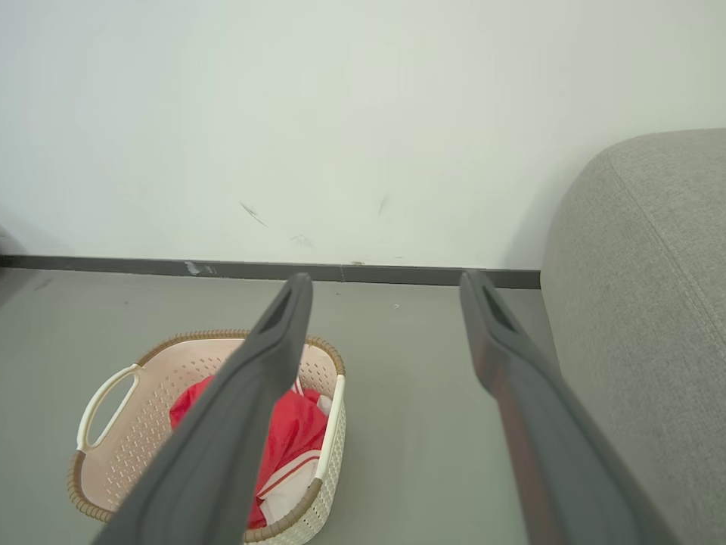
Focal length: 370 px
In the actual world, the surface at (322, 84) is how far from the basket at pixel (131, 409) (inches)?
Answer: ~19.3 inches.
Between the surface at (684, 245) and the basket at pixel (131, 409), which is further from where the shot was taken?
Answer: The basket at pixel (131, 409).
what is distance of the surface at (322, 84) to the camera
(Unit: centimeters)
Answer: ~50.8 centimeters.
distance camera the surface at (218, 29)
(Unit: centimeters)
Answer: ~48.3 centimeters.
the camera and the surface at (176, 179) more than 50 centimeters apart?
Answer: Yes.
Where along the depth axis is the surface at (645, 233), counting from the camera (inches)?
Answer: ~12.1 inches.
